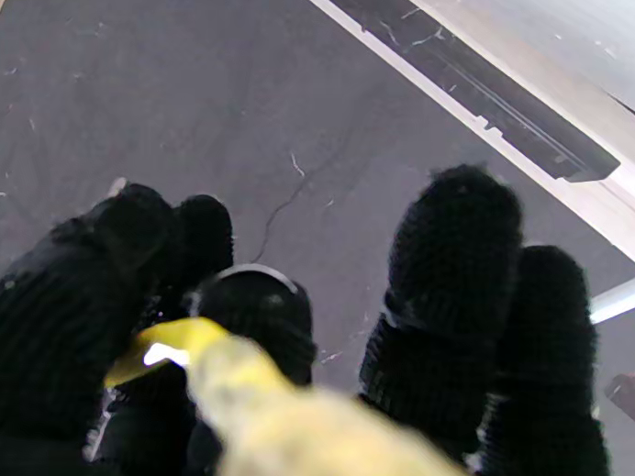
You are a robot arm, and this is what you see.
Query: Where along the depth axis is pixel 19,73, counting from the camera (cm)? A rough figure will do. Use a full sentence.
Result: The picture puts pixel 19,73 at a depth of 69 cm.
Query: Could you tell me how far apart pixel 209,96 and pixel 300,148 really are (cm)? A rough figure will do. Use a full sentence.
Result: A straight line from pixel 209,96 to pixel 300,148 would be 14 cm long.
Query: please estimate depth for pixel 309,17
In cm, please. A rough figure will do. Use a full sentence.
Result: The distance from the camera to pixel 309,17 is 59 cm.
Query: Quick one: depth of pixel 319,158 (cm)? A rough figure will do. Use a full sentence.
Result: The picture puts pixel 319,158 at a depth of 61 cm.
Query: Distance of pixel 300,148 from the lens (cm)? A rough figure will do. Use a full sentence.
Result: Pixel 300,148 sits 61 cm from the camera.
